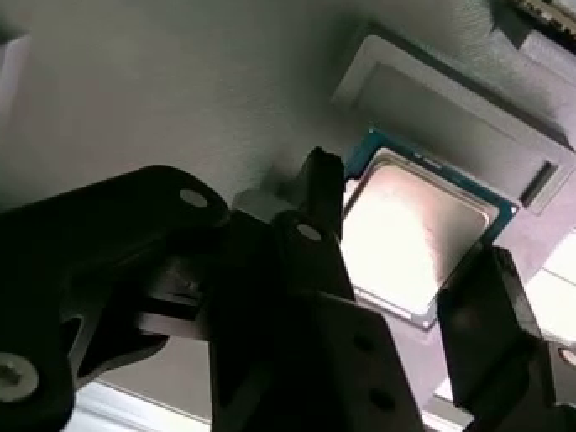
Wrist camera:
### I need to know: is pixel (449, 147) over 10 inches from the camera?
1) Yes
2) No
2

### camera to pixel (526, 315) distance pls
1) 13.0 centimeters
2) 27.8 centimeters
1

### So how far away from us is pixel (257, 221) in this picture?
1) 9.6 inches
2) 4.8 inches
2

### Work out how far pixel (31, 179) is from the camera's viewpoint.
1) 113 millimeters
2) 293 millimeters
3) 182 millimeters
3

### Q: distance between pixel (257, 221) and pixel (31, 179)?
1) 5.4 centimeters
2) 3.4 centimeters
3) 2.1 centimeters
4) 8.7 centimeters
4

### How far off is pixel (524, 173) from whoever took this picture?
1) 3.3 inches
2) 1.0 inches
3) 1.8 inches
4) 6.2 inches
4

